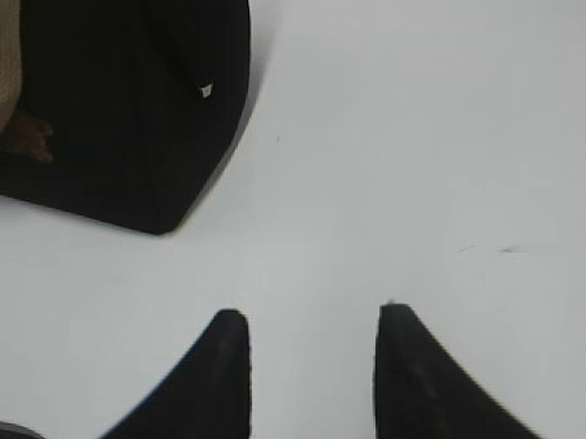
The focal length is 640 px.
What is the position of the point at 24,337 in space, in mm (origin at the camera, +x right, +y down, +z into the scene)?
(-149, 65, 363)

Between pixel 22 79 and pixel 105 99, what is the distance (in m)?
0.044

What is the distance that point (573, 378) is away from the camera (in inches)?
13.82

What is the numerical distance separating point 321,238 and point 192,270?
82mm

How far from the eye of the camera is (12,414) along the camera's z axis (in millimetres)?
338

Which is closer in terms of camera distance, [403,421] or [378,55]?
[403,421]

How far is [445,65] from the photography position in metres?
0.491

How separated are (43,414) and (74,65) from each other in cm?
18.0

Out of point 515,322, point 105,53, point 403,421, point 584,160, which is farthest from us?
point 584,160

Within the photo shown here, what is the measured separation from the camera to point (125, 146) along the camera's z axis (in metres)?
0.357

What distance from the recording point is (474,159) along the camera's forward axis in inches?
17.30

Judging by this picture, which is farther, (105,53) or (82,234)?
(82,234)

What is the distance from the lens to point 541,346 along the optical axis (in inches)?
14.25

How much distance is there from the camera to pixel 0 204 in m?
0.413

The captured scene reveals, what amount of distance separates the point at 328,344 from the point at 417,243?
90mm

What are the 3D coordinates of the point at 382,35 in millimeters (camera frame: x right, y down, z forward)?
(72, -147, 508)

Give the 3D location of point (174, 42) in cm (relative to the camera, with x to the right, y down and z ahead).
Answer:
(-6.2, -9.3, 33.9)

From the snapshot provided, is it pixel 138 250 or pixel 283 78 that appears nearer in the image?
pixel 138 250

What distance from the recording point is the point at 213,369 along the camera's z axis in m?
0.093

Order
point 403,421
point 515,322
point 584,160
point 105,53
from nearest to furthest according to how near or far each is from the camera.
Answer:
1. point 403,421
2. point 105,53
3. point 515,322
4. point 584,160

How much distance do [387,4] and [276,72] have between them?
0.403ft

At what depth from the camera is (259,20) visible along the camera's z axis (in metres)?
0.515

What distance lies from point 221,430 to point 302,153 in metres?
0.360
